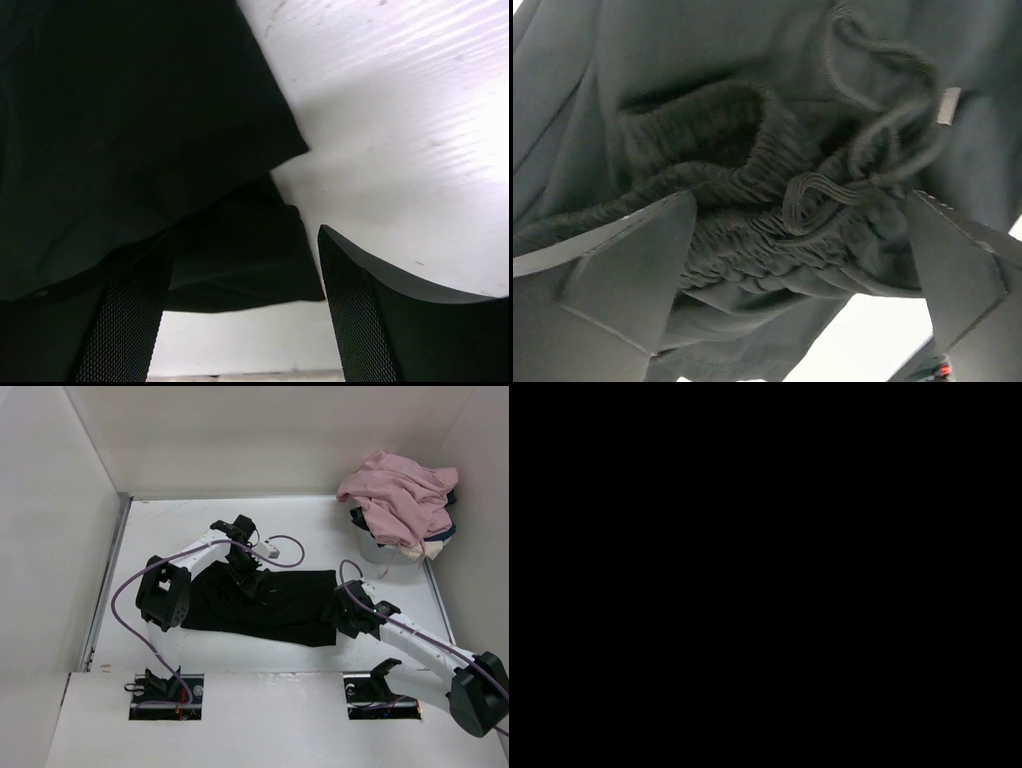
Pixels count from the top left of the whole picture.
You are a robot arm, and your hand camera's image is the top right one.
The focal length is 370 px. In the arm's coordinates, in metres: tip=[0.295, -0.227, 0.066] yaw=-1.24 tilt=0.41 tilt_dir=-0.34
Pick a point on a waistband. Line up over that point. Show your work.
Waistband: at (731, 211)
Going straight down, the gripper lands at: (797, 200)
Gap right in the picture: about -0.026 m
Gap up in the picture: about -0.005 m
Picture right, in the arm's axes = (cos(yaw), sin(yaw)) = (cos(-1.24), sin(-1.24)) = (0.325, -0.946)
Picture up, in the arm's axes = (-sin(yaw), cos(yaw)) = (0.946, 0.325)
Move = gap right * picture right + gap up * picture up = -0.026 * (0.325, -0.946) + (-0.005) * (0.946, 0.325) = (-0.013, 0.023) m
New position = tip + move = (0.295, -0.227) + (-0.013, 0.023) = (0.282, -0.204) m
Length of the move = sqrt((-0.013)^2 + 0.023^2) = 0.026 m
Lined up before moving (within 0.02 m)? 0.026 >= 0.02, so no
